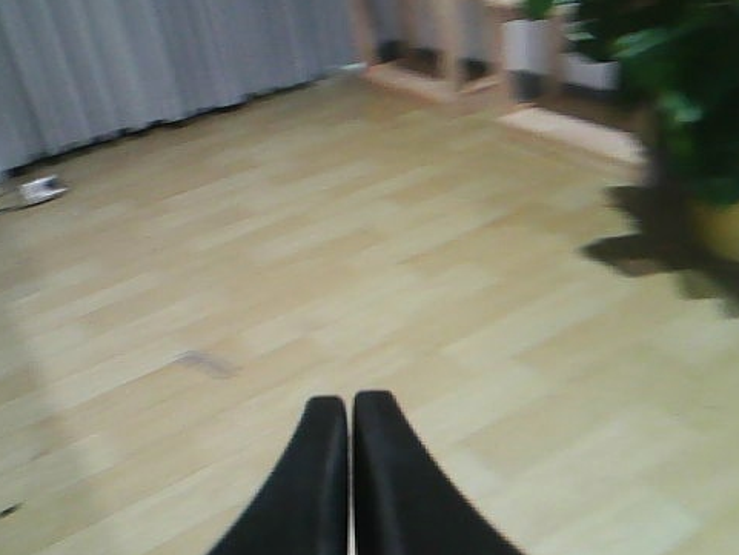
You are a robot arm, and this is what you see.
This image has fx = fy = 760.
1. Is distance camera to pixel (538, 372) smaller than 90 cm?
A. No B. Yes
A
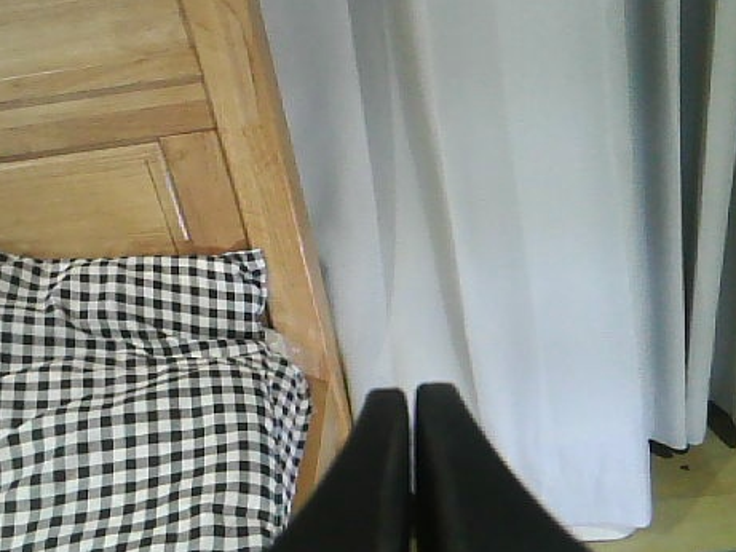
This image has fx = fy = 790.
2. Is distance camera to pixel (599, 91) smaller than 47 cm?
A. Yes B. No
B
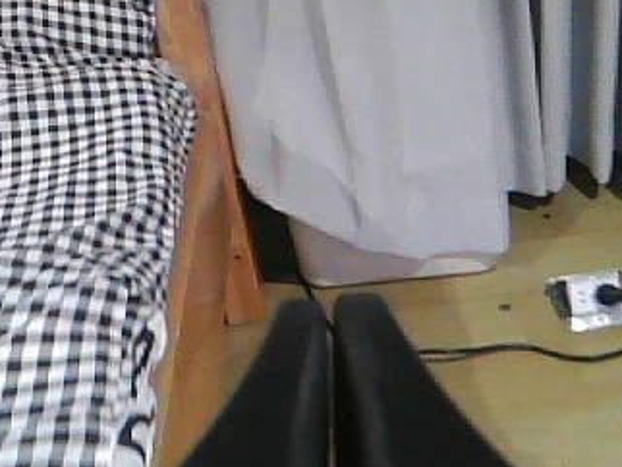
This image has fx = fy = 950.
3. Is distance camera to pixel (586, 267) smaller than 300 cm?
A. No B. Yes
B
